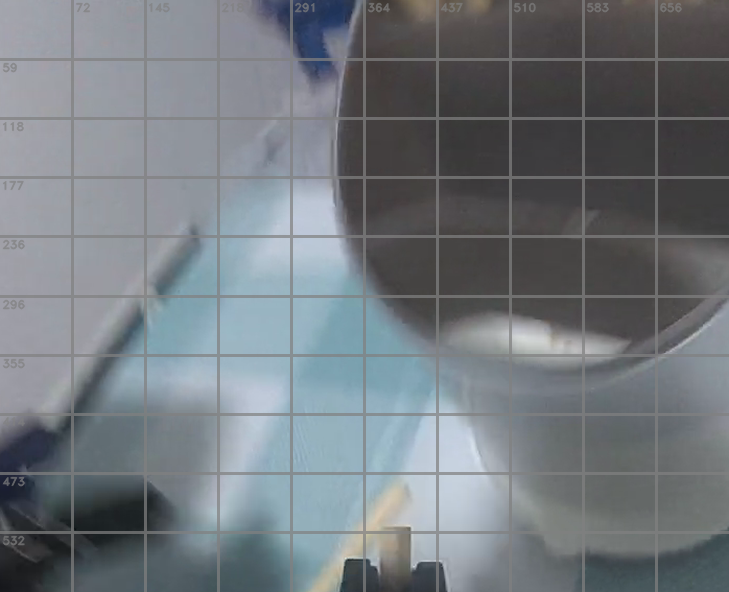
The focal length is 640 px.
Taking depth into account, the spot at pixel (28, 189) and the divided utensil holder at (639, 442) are 101.1 cm apart.
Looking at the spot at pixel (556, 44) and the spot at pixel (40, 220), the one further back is the spot at pixel (40, 220).
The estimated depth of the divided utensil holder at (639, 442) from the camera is 13.0 cm.
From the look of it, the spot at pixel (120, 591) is 25.0 cm from the camera.
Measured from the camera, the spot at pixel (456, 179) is 16.9 cm away.
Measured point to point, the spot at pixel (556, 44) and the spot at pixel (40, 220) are 98.8 cm apart.
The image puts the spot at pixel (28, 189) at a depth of 92.1 cm.
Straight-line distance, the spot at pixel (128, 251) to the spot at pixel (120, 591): 91.1 cm.
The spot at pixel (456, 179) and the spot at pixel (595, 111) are 4.2 cm apart.
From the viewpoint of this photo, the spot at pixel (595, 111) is 14.1 cm away.
